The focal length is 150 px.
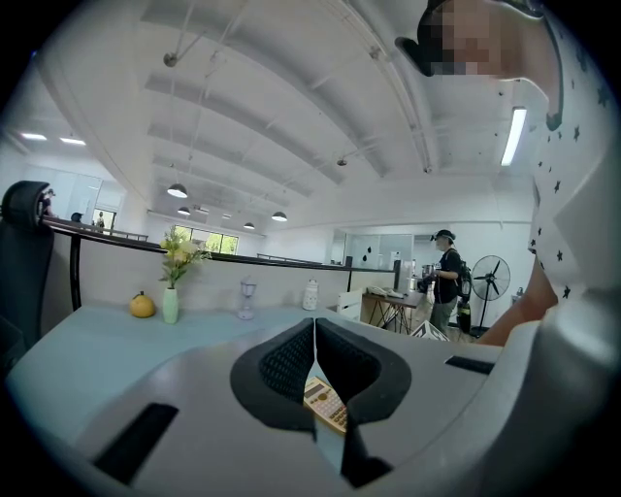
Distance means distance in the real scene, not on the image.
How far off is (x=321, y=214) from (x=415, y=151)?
3363 mm

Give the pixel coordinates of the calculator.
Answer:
[326,404]

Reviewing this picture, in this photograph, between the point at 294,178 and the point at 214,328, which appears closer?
the point at 214,328

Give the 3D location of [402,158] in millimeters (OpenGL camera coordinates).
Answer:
(2163, 2098, -2856)

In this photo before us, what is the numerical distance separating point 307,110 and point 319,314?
10.559ft

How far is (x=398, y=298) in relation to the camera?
1510mm

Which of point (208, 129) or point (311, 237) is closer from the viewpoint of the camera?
point (208, 129)

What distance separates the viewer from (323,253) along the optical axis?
4.850 m

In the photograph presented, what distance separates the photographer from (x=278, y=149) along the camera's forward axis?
332.6 cm

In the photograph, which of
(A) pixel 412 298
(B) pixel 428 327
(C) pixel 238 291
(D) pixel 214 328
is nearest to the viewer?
(B) pixel 428 327

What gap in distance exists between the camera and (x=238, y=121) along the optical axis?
2228mm

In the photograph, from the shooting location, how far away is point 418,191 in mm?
2974

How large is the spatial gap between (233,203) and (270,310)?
580.1cm

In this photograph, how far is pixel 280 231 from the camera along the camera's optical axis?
19.860 ft

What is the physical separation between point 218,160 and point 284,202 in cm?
299.1

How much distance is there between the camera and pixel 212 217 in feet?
15.967

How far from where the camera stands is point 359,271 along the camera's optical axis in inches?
59.97

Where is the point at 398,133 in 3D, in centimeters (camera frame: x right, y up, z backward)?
(168.2, 219.4, -216.8)
